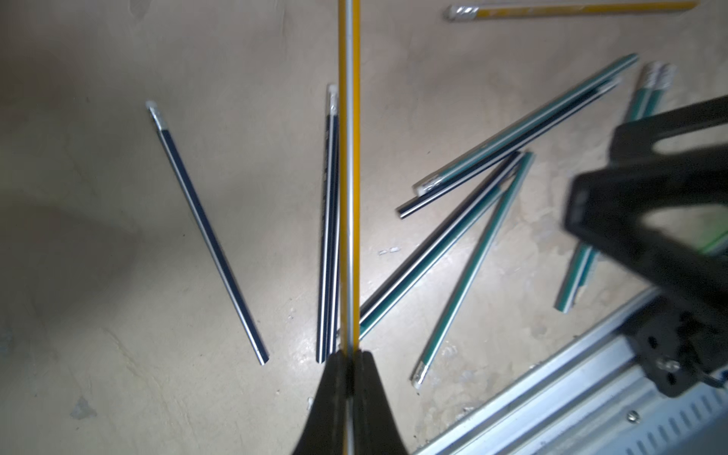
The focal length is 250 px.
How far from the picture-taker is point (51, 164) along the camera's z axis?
0.531 ft

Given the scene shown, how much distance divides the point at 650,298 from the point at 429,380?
191 mm

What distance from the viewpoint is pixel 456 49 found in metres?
0.18

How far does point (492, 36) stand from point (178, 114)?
219mm

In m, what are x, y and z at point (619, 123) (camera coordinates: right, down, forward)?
(0.202, -0.070, 0.194)

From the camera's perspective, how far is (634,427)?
21.2 cm

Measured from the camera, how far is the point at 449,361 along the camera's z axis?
20.0cm

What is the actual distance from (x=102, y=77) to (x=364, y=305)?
221 millimetres

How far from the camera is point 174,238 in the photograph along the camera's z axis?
0.568 ft

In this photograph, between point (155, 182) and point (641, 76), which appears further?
point (641, 76)

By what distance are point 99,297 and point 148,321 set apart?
3.5 cm

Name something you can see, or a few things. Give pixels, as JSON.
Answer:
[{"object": "yellow pencil", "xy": [350, 177]}]

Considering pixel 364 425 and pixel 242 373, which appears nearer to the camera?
pixel 364 425

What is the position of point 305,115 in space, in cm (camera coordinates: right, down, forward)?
(-3.3, -6.7, 17.3)

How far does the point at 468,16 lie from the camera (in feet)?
0.58

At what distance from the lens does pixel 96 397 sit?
18.0 centimetres

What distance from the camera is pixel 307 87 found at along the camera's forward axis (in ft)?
0.56

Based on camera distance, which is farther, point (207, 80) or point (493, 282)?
point (493, 282)
